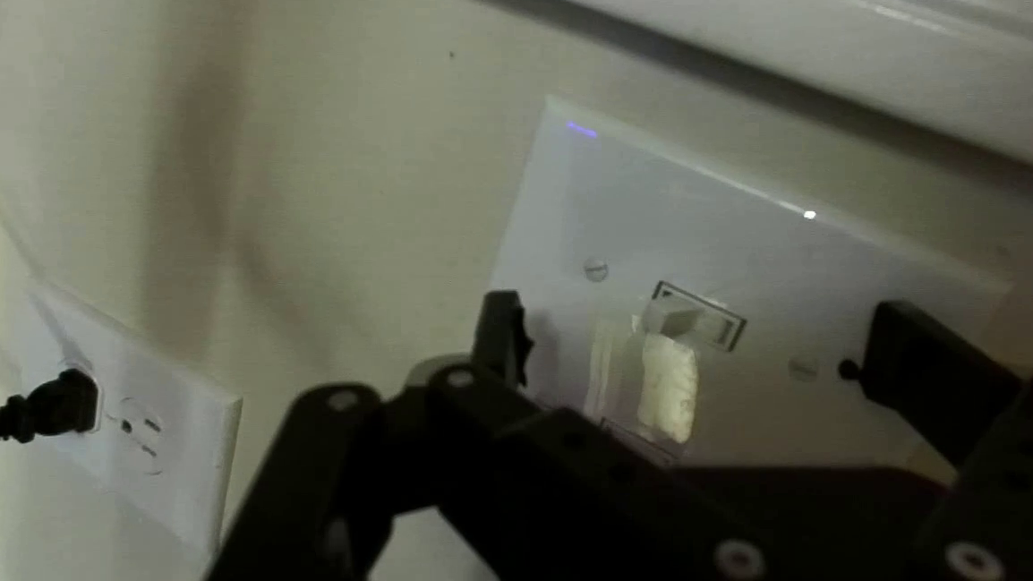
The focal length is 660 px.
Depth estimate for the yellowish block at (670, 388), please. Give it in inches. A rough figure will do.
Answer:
about 7 in
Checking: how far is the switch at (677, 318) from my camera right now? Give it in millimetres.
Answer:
about 178 mm
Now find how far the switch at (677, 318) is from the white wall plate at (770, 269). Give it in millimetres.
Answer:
about 28 mm
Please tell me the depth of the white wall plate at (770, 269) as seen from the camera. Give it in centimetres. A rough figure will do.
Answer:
about 17 cm
